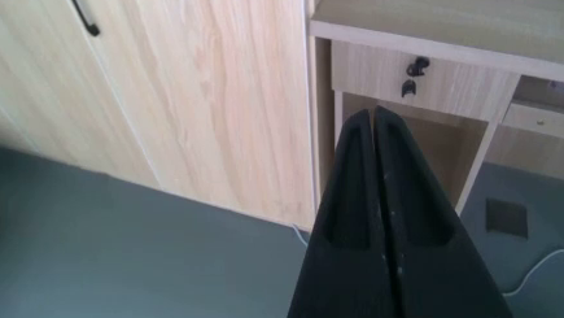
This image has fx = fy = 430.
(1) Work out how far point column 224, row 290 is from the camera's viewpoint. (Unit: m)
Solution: 0.991 m
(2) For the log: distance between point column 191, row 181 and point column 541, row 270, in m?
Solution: 0.857 m
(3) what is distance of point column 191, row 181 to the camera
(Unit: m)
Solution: 1.013 m
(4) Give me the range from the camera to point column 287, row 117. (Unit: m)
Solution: 0.744 m
